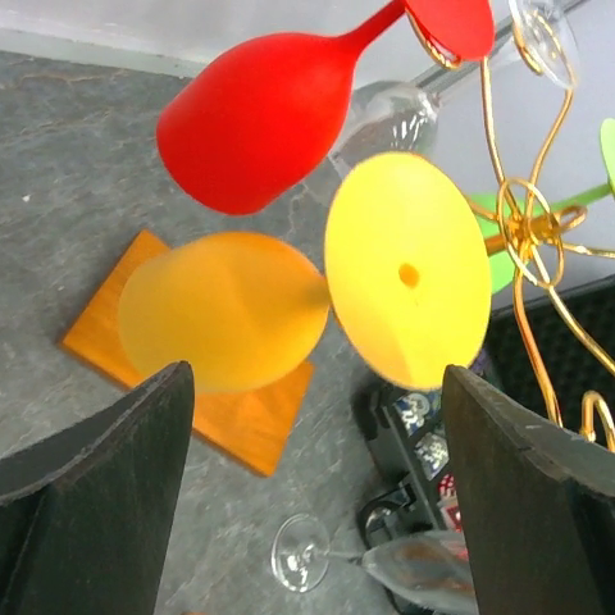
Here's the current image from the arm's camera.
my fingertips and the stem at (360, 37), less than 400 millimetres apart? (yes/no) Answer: yes
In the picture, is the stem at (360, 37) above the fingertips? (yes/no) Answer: yes
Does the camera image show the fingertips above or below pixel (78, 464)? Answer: above
